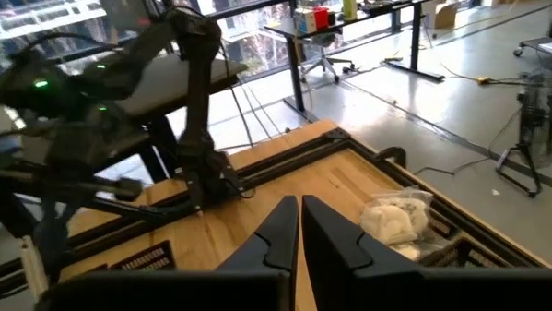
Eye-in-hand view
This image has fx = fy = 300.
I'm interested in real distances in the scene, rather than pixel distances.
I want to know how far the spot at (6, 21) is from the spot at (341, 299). 153 in
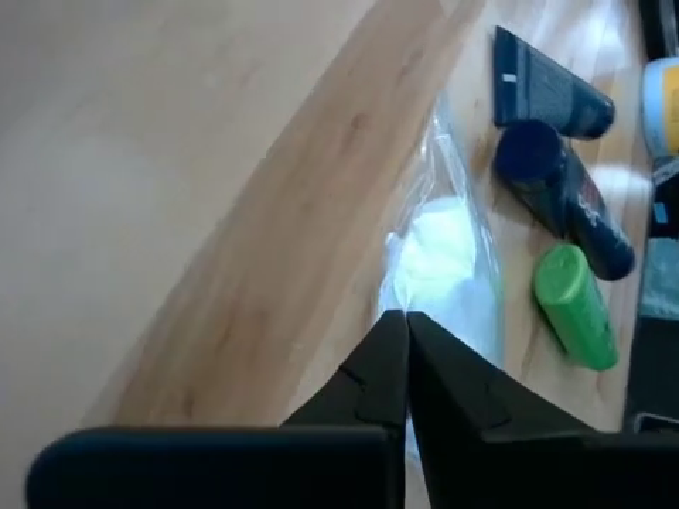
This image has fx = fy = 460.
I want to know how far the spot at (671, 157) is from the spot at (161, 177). 24 in
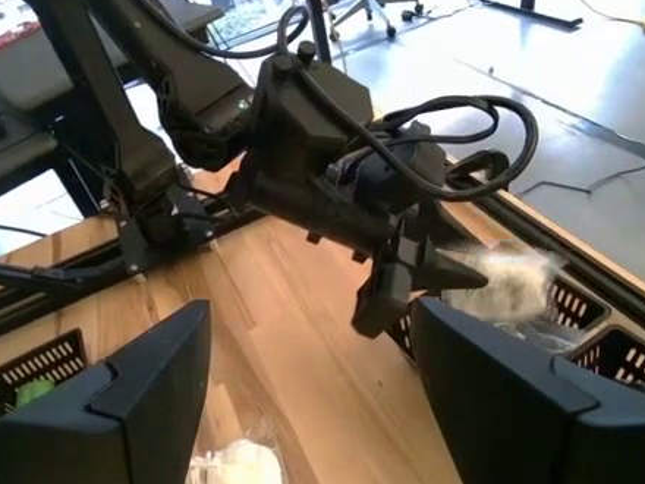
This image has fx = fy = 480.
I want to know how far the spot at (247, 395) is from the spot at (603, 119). 86 in
